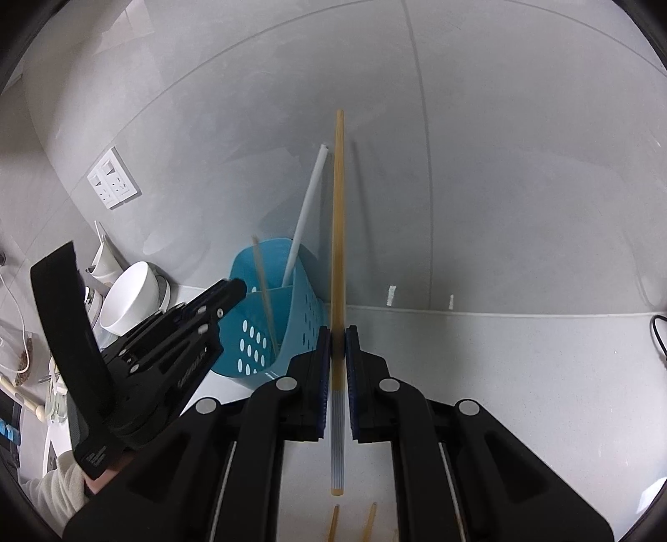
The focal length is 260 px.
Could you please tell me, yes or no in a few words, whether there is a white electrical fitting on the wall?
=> Yes, there is.
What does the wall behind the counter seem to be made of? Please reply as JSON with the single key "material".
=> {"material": "tile"}
Could you check if pixel 512,90 is closer to the camera than 8 centimeters? Answer yes or no.
=> no
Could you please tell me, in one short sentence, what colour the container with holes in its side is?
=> The container is teal blue.
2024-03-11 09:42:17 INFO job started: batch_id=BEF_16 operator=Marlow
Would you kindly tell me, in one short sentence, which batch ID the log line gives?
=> The batch ID is BEF_16.
Tell me the distance from the viewpoint to pixel 157,290.
=> Maybe 43.5 centimeters.
Looking at this photo, is pixel 186,282 farther from the camera than pixel 461,281? Answer yes or no.
=> yes
How far off is the holder seen at 262,329 from whoever took this picture?
=> Approximately 28.8 centimeters.
